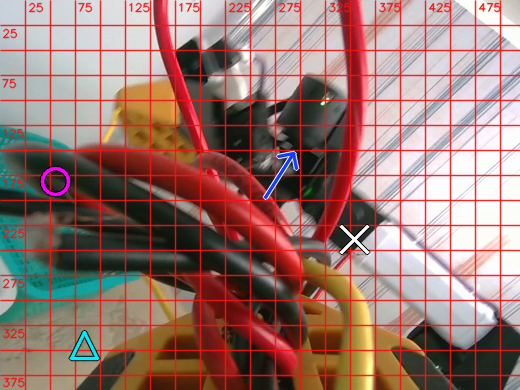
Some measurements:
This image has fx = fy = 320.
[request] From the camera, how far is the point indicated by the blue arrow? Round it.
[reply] approximately 31 cm
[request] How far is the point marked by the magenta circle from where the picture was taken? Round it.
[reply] approximately 5 cm
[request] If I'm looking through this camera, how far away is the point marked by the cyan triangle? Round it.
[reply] approximately 49 cm
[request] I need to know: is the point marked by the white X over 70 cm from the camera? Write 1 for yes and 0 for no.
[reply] 0
